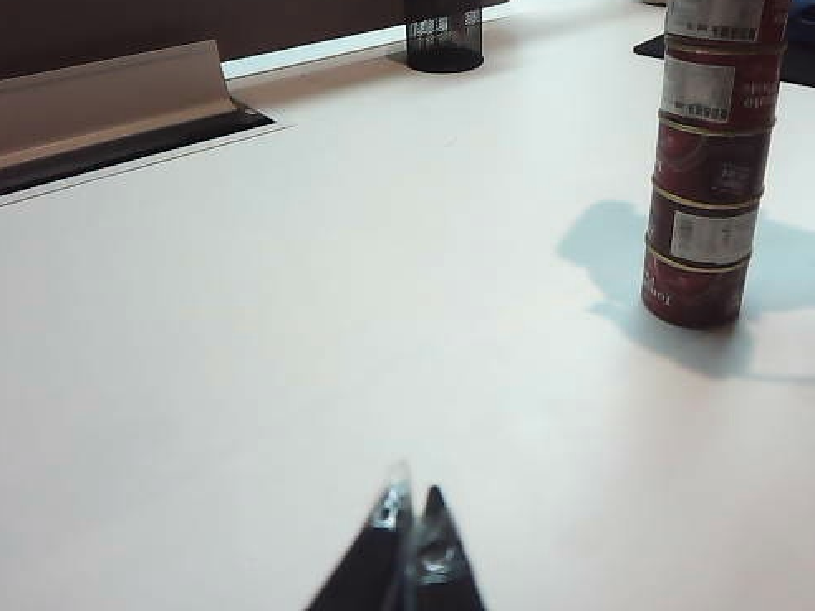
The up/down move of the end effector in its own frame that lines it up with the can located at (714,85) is 1.2 inches down.
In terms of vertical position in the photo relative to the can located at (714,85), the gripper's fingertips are further down.
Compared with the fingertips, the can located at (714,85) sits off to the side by 4.2 inches right.
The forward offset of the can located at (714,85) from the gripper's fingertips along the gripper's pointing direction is 9.8 inches.
